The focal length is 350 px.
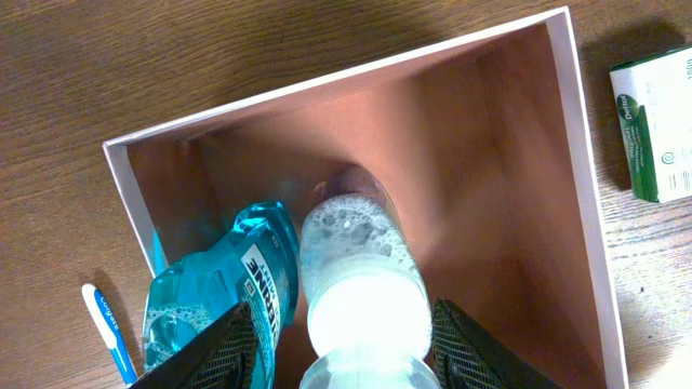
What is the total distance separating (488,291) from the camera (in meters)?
0.25

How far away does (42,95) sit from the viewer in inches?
9.07

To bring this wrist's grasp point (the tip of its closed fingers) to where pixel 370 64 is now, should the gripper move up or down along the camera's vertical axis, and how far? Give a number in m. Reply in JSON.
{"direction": "up", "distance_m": 0.086}

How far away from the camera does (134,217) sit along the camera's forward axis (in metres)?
0.15

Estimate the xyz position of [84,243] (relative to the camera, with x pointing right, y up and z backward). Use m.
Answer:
(-0.187, -0.034, -0.248)

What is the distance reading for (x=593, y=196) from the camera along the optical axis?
0.15m

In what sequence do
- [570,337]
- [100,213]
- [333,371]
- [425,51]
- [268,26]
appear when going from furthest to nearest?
[100,213]
[268,26]
[570,337]
[425,51]
[333,371]

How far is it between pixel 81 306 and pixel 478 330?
0.963 ft

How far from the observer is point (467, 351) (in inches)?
2.74

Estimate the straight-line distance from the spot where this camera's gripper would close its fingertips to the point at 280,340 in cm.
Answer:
18.4

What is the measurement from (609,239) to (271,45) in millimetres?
265

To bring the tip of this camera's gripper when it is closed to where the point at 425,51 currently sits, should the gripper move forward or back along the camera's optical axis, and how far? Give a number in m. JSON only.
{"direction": "forward", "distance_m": 0.044}

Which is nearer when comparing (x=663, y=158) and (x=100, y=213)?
(x=663, y=158)

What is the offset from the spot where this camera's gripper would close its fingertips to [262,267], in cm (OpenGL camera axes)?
(-3.5, 0.3, -5.5)

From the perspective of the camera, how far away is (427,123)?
230 millimetres

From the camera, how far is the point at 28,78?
0.749ft

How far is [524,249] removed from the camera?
0.23 metres

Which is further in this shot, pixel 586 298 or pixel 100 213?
pixel 100 213

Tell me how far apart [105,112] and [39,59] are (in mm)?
52

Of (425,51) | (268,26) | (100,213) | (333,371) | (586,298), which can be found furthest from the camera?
(100,213)

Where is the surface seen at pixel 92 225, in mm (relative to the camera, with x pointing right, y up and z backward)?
(-180, -21, -246)

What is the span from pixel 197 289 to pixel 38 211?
8.41 inches

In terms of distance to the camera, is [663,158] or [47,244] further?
[47,244]

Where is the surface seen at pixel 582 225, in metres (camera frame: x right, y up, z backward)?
(0.106, -0.014, -0.158)

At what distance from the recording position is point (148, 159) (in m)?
0.17

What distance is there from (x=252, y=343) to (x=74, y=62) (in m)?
0.24

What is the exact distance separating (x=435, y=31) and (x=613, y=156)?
14.6 centimetres
